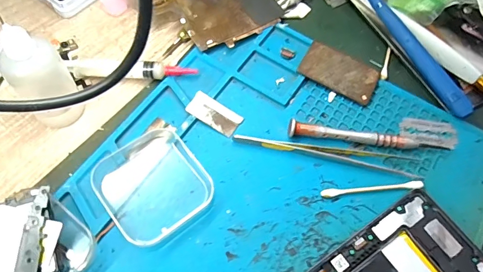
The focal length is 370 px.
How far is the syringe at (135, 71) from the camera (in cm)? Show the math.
Edge pixels: (68, 69), (197, 70)
Physical size across the line of sight ≈ 10.0 cm
Size in pixels = √((197 − 68)² + (70 − 69)²) = 129 px
Depth = focal length × physical size ÷ size in pixels = 370 × 10.0 ÷ 129 = 28.7 cm
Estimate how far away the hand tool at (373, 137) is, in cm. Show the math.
Edge pixels: (288, 128), (455, 146)
Physical size across the line of sight ≈ 12.3 cm
Size in pixels = √((455 − 288)² + (146 − 128)²) = 168 px
Depth = focal length × physical size ÷ size in pixels = 370 × 12.3 ÷ 168 = 27.1 cm
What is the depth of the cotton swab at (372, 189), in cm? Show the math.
Edge pixels: (319, 194), (424, 184)
Physical size across the line of sight ≈ 7.2 cm
Size in pixels = √((424 − 319)² + (194 − 184)²) = 105 px
Depth = focal length × physical size ÷ size in pixels = 370 × 7.2 ÷ 105 = 25.4 cm
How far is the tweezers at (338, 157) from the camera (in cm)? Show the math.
Edge pixels: (233, 137), (421, 177)
Physical size across the line of sight ≈ 13.8 cm
Size in pixels = √((421 − 233)² + (177 − 137)²) = 192 px
Depth = focal length × physical size ÷ size in pixels = 370 × 13.8 ÷ 192 = 26.6 cm
